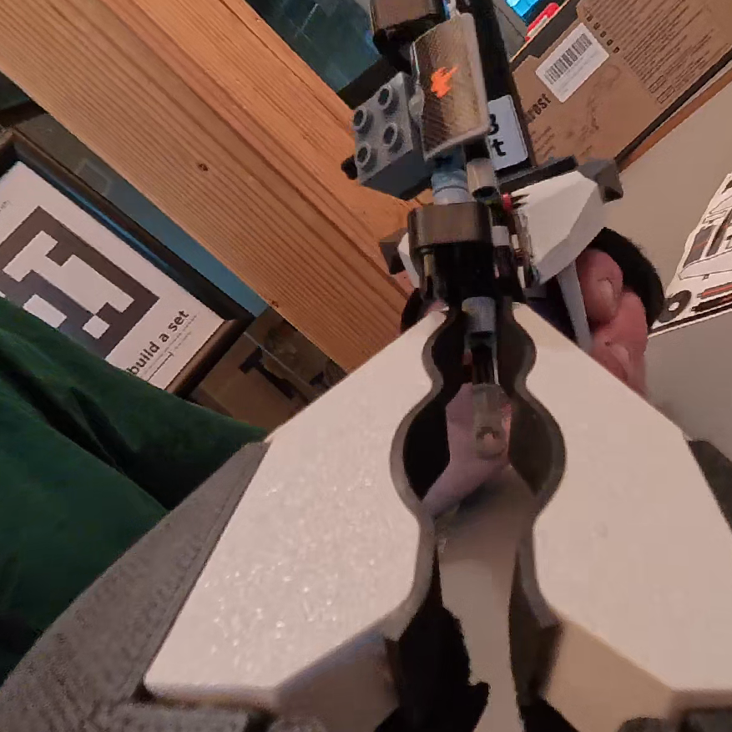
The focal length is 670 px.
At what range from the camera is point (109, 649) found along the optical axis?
0.07 meters

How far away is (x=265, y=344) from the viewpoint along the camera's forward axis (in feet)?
11.00

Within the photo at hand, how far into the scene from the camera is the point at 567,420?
3.71 inches

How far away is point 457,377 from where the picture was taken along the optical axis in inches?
5.01

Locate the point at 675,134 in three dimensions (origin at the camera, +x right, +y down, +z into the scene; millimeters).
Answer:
(293, -215, 585)

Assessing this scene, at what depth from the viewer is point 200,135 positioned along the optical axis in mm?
719

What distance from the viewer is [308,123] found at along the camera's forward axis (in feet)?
2.44

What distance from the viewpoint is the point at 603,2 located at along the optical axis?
59.5 cm

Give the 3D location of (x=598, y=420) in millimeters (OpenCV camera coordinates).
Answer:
(35, 8, 94)

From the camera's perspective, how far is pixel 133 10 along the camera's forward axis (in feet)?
2.23

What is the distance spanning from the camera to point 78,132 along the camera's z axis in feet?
2.56
